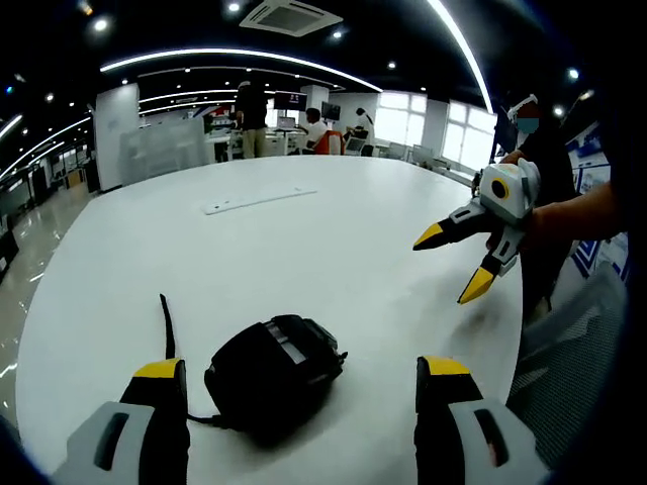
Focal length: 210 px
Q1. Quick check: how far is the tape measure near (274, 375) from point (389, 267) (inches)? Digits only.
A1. 10

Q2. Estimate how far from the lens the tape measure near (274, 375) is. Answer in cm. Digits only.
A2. 9

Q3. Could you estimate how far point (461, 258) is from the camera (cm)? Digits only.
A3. 36

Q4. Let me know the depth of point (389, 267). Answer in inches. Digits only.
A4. 12

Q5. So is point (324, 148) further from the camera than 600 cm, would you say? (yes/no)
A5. no

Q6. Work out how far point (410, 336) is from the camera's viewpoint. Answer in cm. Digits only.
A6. 21

